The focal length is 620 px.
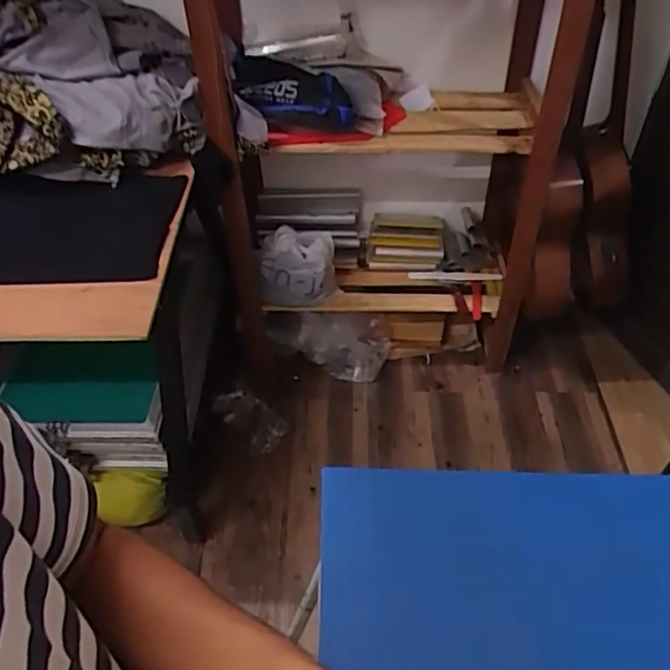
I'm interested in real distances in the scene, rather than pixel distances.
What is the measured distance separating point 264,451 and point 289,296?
1.511ft

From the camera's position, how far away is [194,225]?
5.872ft

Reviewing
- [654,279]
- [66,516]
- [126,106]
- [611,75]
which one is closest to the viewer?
[66,516]

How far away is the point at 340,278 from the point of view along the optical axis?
2.018 meters

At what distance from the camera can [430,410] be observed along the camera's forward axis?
191.4 cm

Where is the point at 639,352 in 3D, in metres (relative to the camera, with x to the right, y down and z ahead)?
(0.975, 0.055, 1.986)

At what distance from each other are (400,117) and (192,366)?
41.22 inches

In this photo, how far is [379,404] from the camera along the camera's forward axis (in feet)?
6.429

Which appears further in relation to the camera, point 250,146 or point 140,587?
point 250,146

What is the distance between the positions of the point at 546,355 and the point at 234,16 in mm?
1468

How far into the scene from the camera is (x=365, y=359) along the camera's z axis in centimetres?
203.8

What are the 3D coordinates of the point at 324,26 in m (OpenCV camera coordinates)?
(-0.029, -0.832, 1.674)

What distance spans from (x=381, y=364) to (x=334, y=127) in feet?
2.703

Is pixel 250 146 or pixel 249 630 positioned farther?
pixel 250 146

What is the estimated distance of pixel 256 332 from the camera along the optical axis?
1997 mm

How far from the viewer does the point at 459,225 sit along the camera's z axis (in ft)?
6.567

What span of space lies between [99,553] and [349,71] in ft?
4.832

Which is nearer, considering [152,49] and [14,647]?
[14,647]

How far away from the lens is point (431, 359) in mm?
2183

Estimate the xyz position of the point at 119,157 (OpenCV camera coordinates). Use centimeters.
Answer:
(-47.4, -39.0, 136.4)

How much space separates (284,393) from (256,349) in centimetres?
17.6

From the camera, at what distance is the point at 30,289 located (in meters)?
1.104

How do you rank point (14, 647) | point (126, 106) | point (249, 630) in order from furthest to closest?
point (126, 106) → point (249, 630) → point (14, 647)
